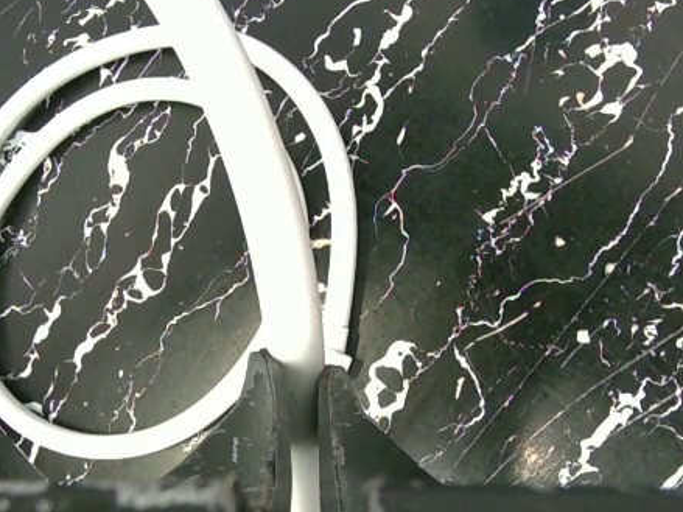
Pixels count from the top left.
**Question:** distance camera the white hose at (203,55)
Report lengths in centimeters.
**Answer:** It's 12.7 cm away.

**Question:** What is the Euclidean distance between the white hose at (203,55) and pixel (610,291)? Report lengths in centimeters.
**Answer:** Straight line: 24.3 cm.

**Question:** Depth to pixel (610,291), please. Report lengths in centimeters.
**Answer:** Its depth is about 30.1 cm.

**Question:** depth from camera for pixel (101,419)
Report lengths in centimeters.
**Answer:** That's 35.3 cm.

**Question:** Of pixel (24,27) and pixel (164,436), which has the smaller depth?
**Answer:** That's pixel (164,436).

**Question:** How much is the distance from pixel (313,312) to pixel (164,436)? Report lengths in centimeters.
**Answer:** The distance is about 23.5 cm.

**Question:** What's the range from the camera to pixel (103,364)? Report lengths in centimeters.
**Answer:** 36.0 cm or so.

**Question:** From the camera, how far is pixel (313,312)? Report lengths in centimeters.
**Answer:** Somewhere near 13.5 cm.

